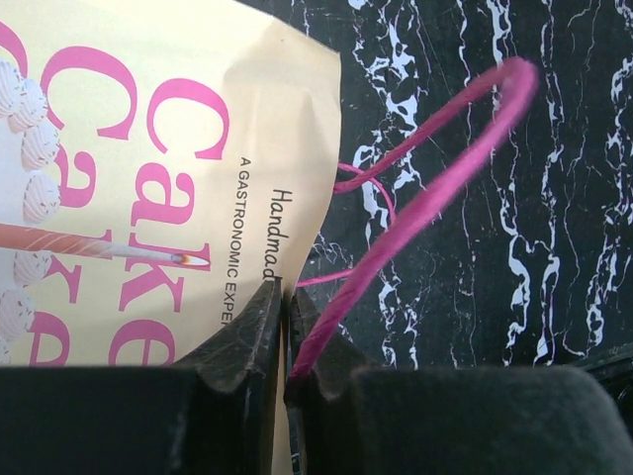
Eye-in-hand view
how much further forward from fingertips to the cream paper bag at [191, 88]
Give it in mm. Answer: 70 mm.
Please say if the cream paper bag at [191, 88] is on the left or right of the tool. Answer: Left.
